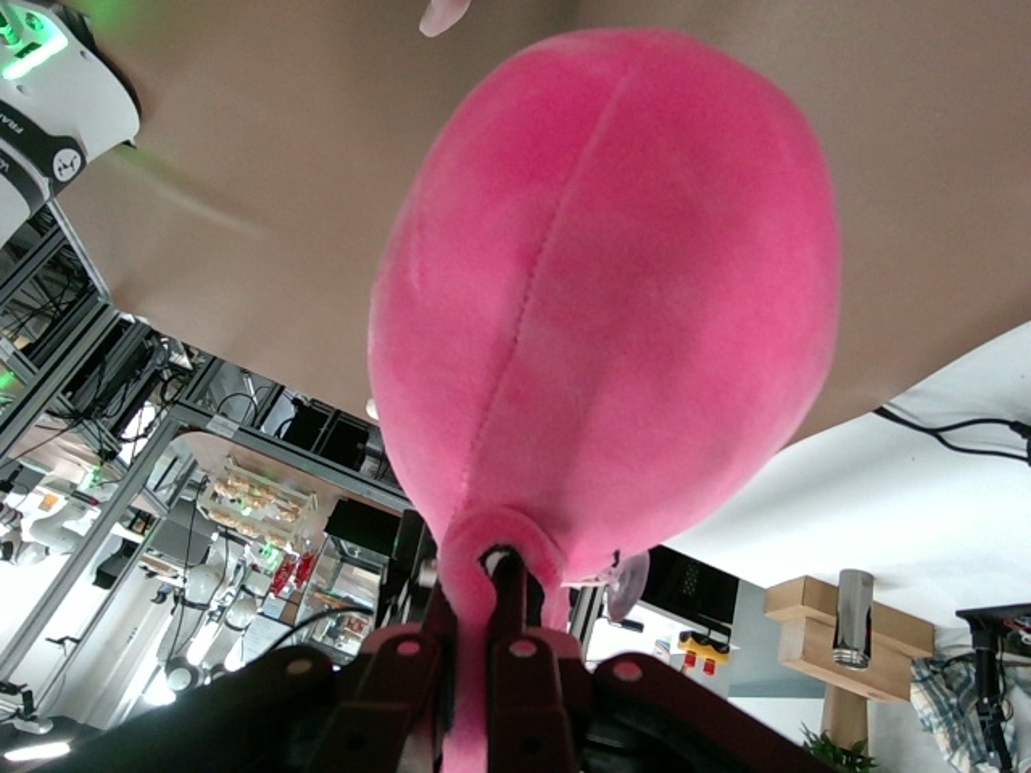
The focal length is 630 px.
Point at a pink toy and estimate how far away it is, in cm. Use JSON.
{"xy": [606, 297], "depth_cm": 15.9}
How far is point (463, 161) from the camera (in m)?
0.175
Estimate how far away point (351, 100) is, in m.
0.623
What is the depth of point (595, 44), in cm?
18.5
